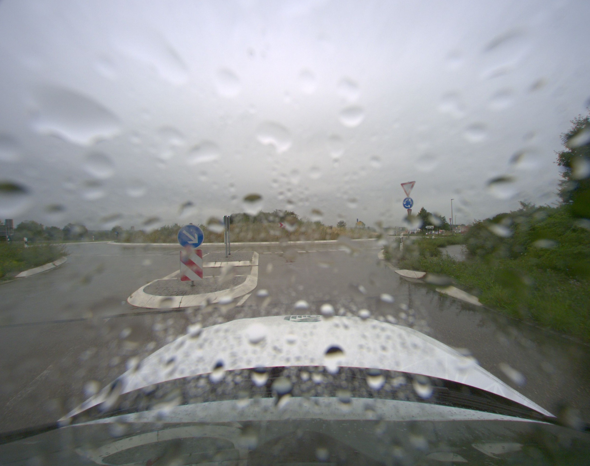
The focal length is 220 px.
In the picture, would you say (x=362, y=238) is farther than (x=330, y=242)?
Yes

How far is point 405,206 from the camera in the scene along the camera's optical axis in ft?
38.0

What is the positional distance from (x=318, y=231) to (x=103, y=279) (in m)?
21.4

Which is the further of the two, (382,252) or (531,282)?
(382,252)

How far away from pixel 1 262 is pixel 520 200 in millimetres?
24149

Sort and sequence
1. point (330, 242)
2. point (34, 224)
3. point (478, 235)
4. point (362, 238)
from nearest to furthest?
point (478, 235), point (330, 242), point (362, 238), point (34, 224)

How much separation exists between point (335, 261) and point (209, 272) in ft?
20.2

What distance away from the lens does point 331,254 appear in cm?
1283

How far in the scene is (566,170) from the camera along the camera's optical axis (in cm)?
775

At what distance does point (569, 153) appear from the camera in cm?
825

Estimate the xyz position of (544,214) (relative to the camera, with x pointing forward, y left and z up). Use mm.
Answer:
(8319, -9232, 634)

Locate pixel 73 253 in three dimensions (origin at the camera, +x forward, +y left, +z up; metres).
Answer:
(12.67, 12.96, -1.24)

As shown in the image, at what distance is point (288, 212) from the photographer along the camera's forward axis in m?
40.7

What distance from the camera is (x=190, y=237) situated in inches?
215

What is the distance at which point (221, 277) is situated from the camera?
221 inches

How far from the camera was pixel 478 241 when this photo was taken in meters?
11.6

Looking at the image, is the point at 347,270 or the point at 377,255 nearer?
the point at 347,270

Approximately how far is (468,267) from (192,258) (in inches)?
281

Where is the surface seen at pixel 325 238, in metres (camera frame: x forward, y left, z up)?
(24.46, -2.94, -0.70)

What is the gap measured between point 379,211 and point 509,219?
7300 millimetres

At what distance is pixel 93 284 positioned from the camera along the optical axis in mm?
6619

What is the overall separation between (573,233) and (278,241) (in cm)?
1789

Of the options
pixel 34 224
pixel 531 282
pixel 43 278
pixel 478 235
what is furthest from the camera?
pixel 34 224
